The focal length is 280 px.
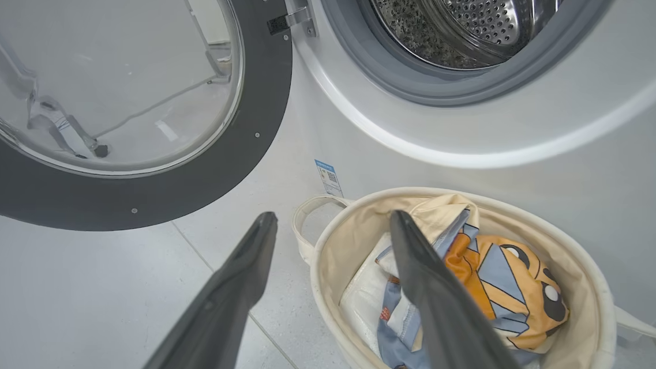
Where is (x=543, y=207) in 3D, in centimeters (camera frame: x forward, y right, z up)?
(34.4, 27.1, -2.8)

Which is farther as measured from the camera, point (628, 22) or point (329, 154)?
point (329, 154)

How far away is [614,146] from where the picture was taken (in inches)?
10.02

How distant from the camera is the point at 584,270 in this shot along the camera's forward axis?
0.905ft

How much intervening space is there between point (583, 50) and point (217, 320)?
35.8 cm

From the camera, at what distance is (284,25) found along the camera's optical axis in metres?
0.463

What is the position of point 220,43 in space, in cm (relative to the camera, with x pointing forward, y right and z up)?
(41.1, -15.2, 19.9)

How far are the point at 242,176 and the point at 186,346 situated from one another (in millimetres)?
458

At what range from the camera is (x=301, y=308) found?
22.76 inches

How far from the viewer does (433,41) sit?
0.720m

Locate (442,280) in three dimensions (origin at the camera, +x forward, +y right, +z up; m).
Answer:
(0.075, 0.031, -0.026)

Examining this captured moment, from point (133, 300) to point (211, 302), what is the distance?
2.772 feet

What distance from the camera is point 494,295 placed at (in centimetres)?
29.5

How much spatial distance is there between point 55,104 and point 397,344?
508 mm

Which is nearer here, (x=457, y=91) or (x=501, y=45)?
(x=457, y=91)

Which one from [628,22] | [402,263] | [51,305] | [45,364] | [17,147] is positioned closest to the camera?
[402,263]

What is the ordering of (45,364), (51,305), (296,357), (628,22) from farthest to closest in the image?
1. (51,305)
2. (45,364)
3. (296,357)
4. (628,22)

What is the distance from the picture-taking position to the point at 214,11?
1.279 feet

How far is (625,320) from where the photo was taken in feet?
0.843

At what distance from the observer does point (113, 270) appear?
834mm

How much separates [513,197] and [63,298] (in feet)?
3.763

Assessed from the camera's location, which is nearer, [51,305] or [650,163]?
[650,163]

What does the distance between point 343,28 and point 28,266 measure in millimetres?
1312
